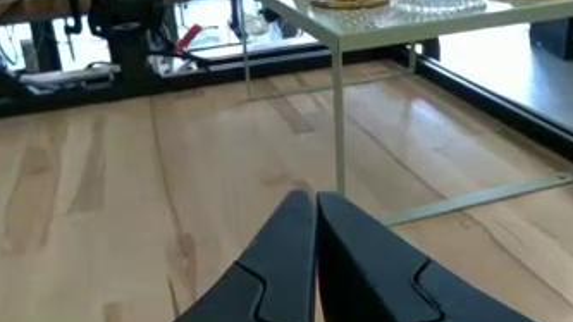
Input: How far is it from the surface at (x=40, y=288) over to the surface at (x=422, y=164)?
Output: approximately 33.4 cm
Input: How far into the scene is the surface at (x=406, y=179), counting from the camera?
Output: approximately 49.7 cm
Input: What's farther from the viewpoint: the surface at (x=532, y=28) or the surface at (x=40, y=288)?
Output: the surface at (x=532, y=28)
Input: What's nearer the camera in this picture, the surface at (x=188, y=123) or the surface at (x=198, y=185)?
Output: the surface at (x=198, y=185)
Input: Which one is closer up, the surface at (x=422, y=164) or the surface at (x=109, y=26)?
Output: the surface at (x=422, y=164)
